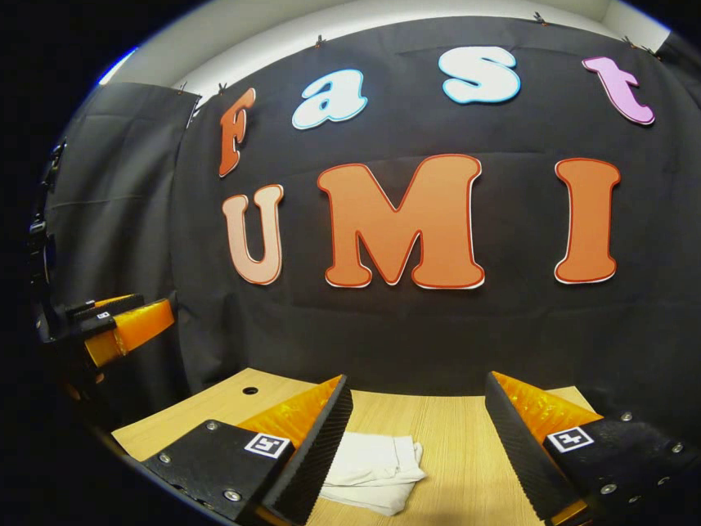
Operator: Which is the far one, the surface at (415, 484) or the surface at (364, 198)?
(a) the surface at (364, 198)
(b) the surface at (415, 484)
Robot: a
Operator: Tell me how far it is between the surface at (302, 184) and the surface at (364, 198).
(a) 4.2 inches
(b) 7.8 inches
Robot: b
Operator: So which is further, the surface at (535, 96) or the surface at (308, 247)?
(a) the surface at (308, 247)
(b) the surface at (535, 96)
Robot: a
